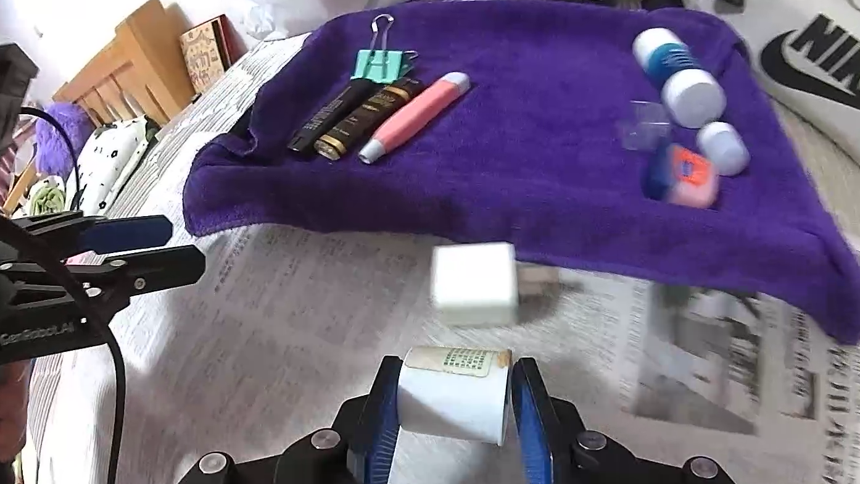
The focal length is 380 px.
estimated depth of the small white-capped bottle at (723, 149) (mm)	155
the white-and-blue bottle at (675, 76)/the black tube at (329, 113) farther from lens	black tube
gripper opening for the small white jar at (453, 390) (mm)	32
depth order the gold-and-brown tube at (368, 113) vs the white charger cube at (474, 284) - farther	gold-and-brown tube
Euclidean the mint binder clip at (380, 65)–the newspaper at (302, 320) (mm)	190
